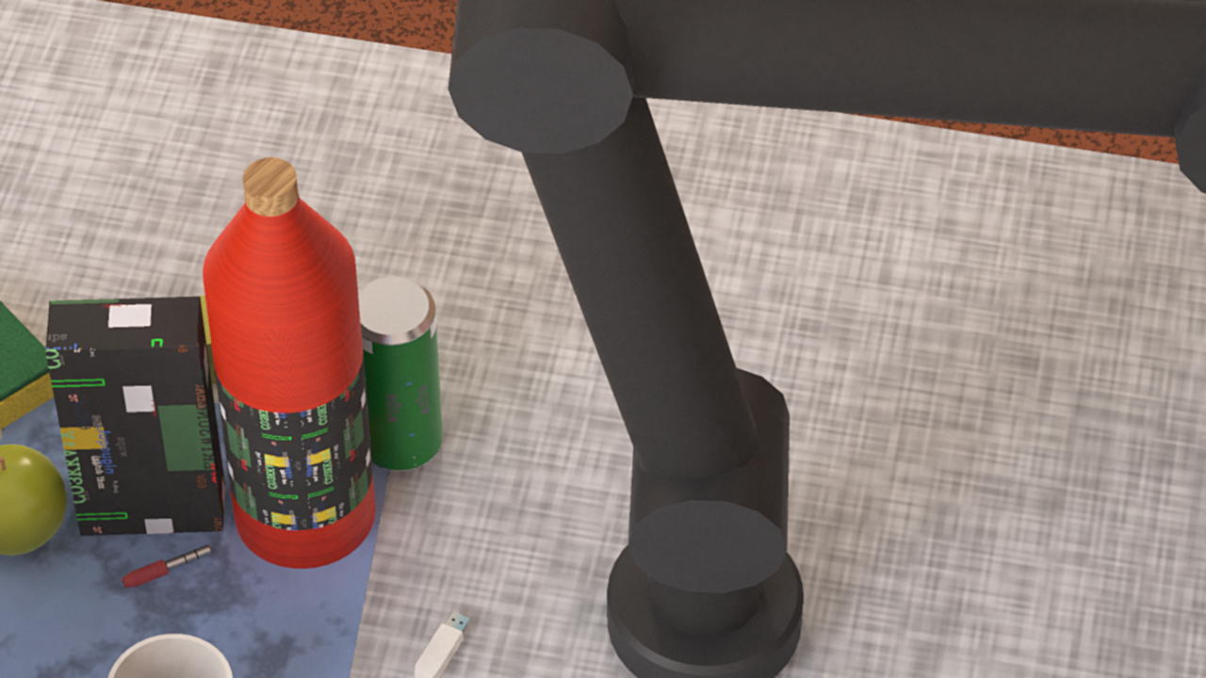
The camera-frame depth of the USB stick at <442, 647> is 2.14 m.
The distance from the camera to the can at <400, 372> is 2.16 m.
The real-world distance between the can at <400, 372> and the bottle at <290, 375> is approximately 0.13 m.
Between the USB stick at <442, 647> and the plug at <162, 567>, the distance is 0.18 m.
